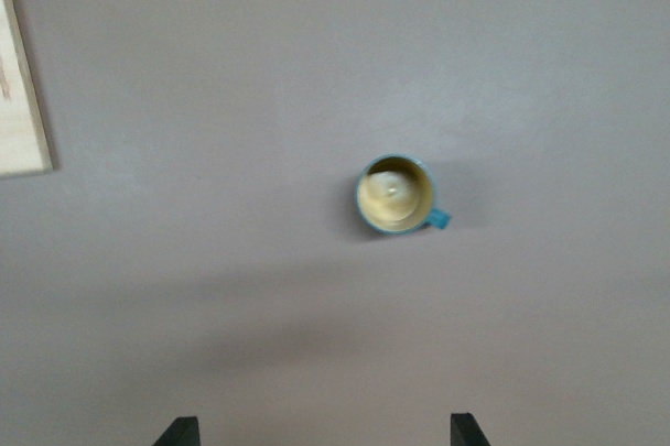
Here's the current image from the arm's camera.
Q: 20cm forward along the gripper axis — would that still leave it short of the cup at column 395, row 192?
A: yes
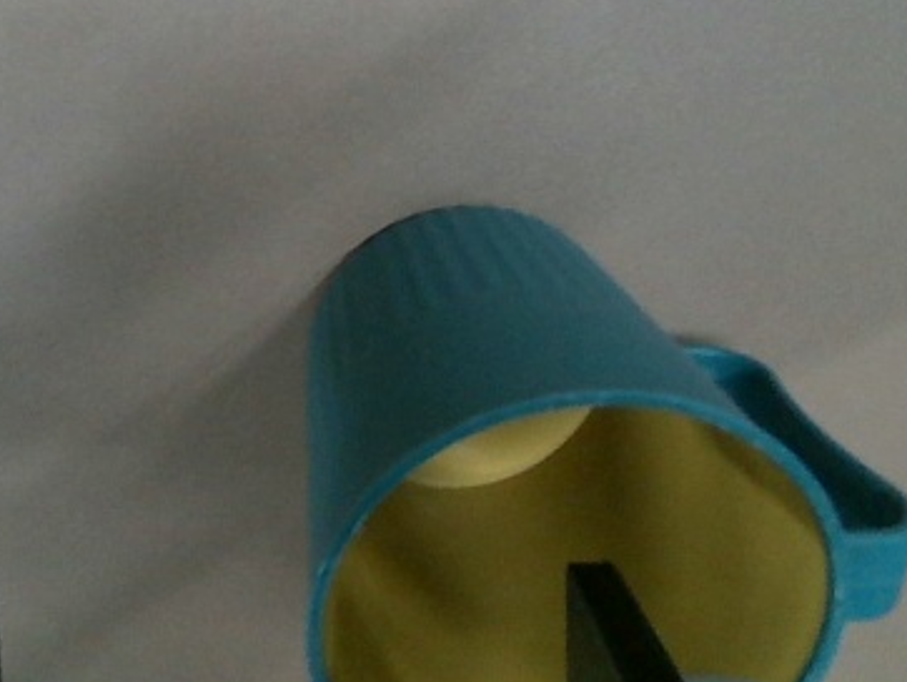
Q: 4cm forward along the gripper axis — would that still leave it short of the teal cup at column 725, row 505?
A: no
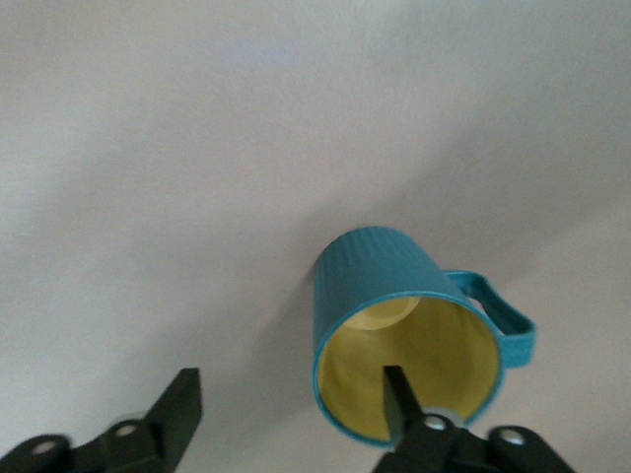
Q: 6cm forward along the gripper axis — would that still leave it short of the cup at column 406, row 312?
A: yes
